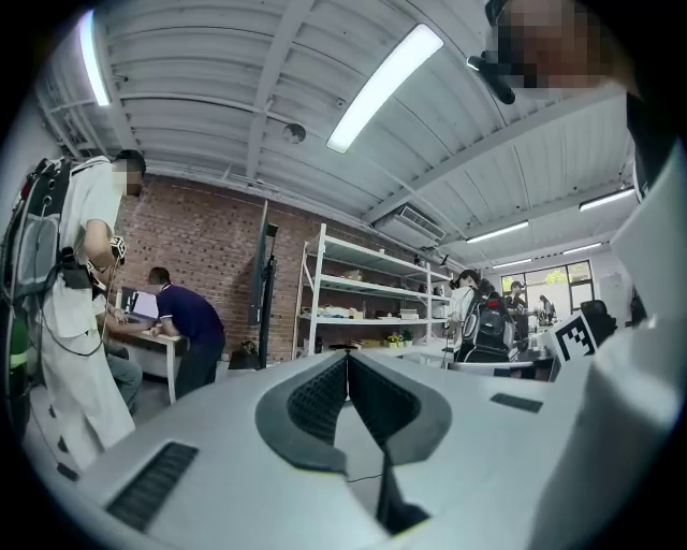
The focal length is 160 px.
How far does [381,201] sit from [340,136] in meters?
1.502

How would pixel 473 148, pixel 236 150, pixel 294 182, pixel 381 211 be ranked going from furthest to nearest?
pixel 381 211 > pixel 294 182 > pixel 236 150 > pixel 473 148

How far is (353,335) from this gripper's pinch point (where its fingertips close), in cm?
235.6

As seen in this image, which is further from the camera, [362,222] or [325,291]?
[362,222]

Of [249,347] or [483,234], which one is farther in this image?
[483,234]

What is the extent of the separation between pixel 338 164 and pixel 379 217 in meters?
1.081

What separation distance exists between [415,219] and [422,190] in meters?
0.578

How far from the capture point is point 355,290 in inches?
94.83

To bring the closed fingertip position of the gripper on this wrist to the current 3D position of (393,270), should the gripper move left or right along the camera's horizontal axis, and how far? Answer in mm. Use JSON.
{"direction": "right", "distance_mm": 833}

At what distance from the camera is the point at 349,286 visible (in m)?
1.887

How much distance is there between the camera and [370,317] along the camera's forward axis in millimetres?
2244

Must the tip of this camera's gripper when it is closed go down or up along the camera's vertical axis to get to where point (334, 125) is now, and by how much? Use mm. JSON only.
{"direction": "up", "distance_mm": 1566}

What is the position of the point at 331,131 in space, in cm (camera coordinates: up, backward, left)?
(149.8, -139.2, 13.0)

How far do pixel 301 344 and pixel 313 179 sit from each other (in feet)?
7.446

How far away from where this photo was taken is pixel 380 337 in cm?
251.9

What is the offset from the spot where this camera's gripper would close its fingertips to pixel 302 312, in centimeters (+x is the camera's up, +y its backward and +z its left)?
(-41.9, -176.2, 50.1)

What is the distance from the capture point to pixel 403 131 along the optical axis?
130.4 cm

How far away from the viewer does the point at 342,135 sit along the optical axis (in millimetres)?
1120

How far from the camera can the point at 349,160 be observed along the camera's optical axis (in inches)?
69.85

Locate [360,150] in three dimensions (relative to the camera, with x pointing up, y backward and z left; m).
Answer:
(1.423, -1.623, -0.195)

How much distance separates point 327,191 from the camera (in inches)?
93.58

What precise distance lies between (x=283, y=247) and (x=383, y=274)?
1730 millimetres

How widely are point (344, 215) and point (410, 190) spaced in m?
1.051

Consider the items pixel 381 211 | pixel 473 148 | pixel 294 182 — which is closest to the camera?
pixel 473 148

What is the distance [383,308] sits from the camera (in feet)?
8.933

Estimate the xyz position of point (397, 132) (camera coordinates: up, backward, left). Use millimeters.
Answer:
(1462, -1328, -566)

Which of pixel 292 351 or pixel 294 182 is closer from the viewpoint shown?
pixel 292 351
